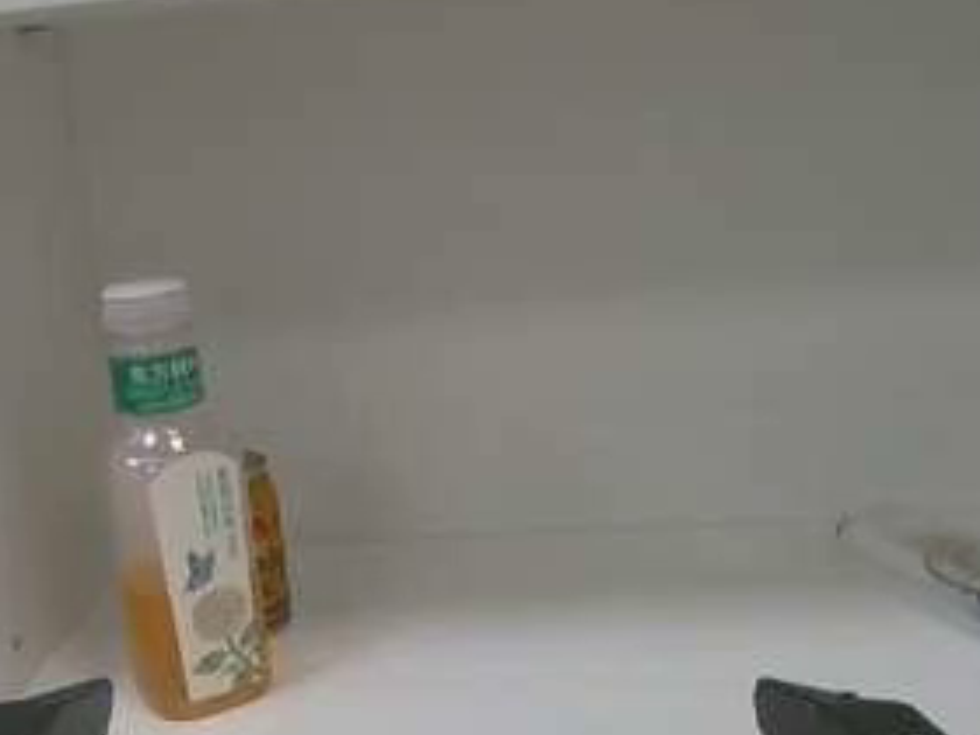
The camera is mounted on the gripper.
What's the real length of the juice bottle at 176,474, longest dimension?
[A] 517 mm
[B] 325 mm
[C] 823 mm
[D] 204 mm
[D]

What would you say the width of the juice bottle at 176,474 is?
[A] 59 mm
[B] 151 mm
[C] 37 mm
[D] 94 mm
[A]

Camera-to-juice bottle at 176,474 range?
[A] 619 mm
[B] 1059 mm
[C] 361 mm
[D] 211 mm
[A]

